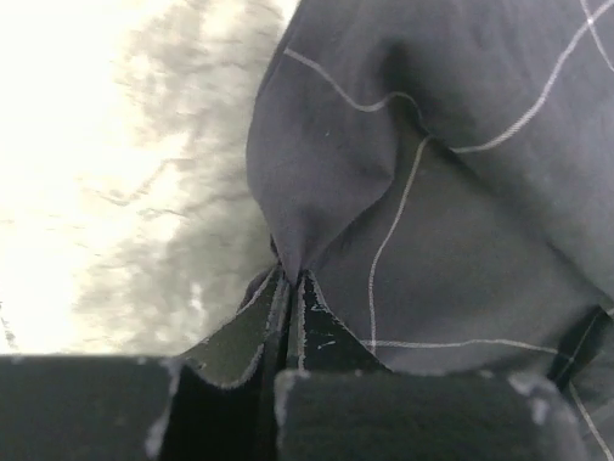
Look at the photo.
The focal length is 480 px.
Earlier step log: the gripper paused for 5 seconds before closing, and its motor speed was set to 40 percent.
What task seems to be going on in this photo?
A gripper seems to be pinching and handling a piece of dark fabric.
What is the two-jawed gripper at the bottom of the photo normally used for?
It is used for grasping and holding objects.
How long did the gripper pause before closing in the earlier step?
5 seconds
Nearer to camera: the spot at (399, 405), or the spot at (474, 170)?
The spot at (399, 405)
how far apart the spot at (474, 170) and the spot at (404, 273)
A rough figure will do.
~0.04 metres
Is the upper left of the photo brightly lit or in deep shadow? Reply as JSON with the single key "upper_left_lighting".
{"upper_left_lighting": "brightly lit"}
